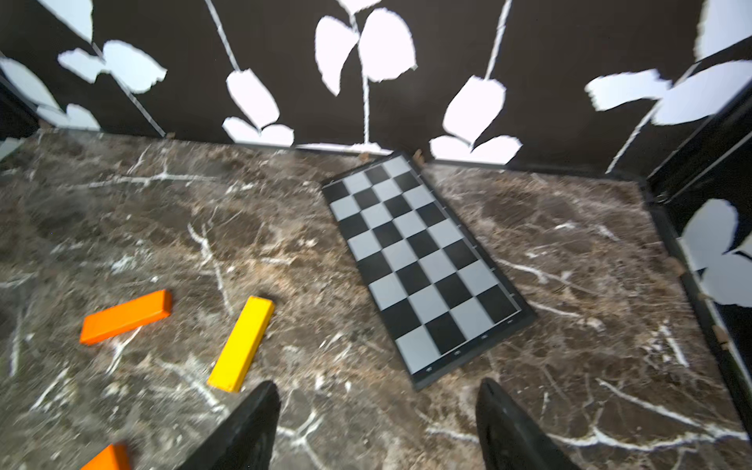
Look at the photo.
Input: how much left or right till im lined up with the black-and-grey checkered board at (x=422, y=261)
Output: 5.5 cm right
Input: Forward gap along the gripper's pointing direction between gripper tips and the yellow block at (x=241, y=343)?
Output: around 14.0 cm
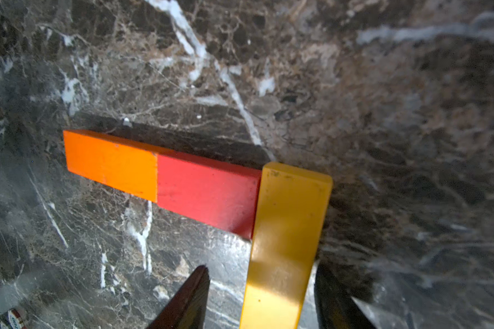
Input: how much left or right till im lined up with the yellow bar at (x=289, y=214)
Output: 1.2 cm right
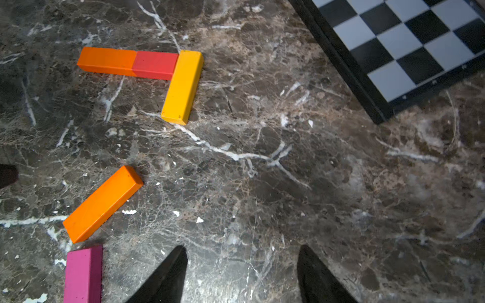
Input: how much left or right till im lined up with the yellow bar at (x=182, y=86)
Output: 7.4 cm left
